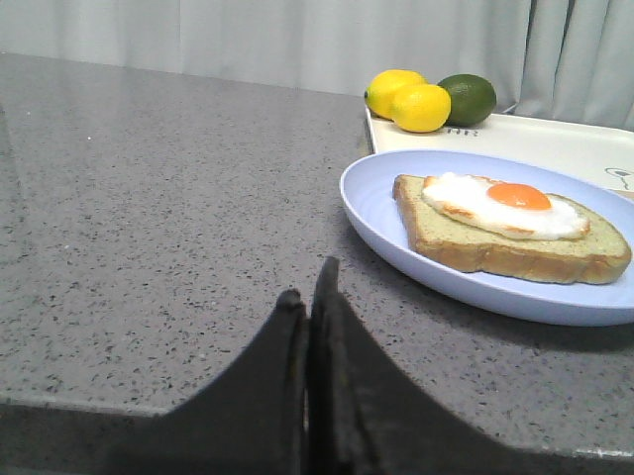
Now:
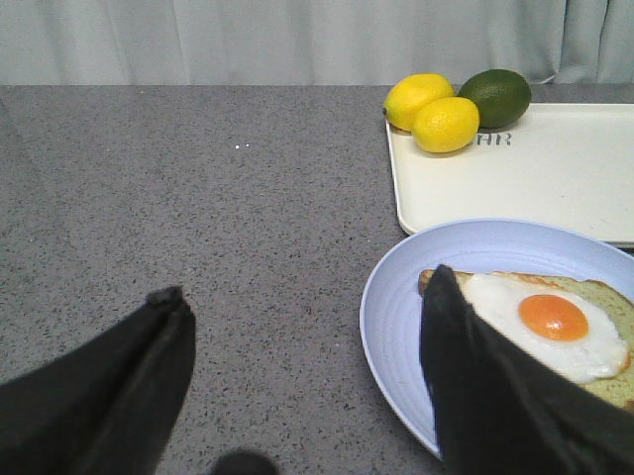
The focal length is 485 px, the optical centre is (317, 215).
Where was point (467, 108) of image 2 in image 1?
[440, 91]
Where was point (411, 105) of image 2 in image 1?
[391, 89]
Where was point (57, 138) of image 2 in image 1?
[48, 86]
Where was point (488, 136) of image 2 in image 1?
[457, 130]
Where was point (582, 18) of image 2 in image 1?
[540, 54]
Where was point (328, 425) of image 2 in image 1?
[301, 263]
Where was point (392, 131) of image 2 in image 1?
[372, 116]
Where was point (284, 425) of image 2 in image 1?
[258, 259]
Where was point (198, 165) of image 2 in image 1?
[185, 115]
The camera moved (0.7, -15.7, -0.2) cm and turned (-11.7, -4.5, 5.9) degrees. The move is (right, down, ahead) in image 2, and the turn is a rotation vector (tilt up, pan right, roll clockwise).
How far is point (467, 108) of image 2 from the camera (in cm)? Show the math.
In image 1: (440, 91)
Lens distortion: small
With the camera's turn undone = (440, 91) rotated by (11.7, 4.5, -5.9) degrees = (473, -42)
Disparity in y = -42 - 108 = -150 px
Pixels from centre = -42 - 215 = -257 px
Depth = (focal length * move down - pixels from centre * move ahead) / disparity = (485 * (-15.7) - (-257) * (-0.2)) / (-150) = (-7614.5 - 51.4) / (-150) = -7665.9 / (-150) = 51.1 cm
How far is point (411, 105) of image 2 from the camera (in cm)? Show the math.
In image 1: (391, 89)
Lens distortion: small
With the camera's turn undone = (391, 89) rotated by (11.7, 4.5, -5.9) degrees = (418, -37)
Disparity in y = -37 - 105 = -142 px
Pixels from centre = -37 - 215 = -252 px
Depth = (focal length * move down - pixels from centre * move ahead) / disparity = (485 * (-15.7) - (-252) * (-0.2)) / (-142) = (-7614.5 - 50.4) / (-142) = -7664.9 / (-142) = 54.0 cm
